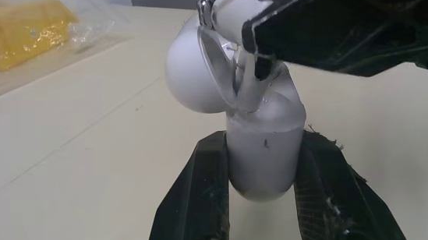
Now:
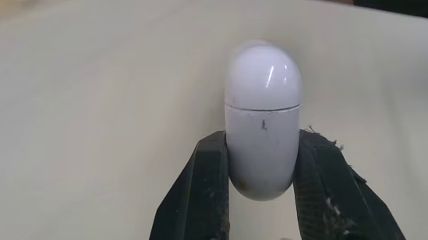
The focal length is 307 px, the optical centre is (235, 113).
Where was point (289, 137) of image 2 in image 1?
moved
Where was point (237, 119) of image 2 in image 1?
moved
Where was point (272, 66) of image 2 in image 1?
moved
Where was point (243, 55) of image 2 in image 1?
moved
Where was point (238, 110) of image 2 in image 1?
moved
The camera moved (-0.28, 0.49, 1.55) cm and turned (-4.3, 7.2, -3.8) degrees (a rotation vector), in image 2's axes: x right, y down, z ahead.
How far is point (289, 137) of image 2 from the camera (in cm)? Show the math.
Match in image 1: it moved, so can't triangulate
Depth by eye: about 7.8 cm
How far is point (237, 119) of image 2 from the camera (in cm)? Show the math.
Match in image 1: it moved, so can't triangulate
Depth by eye: about 7.8 cm
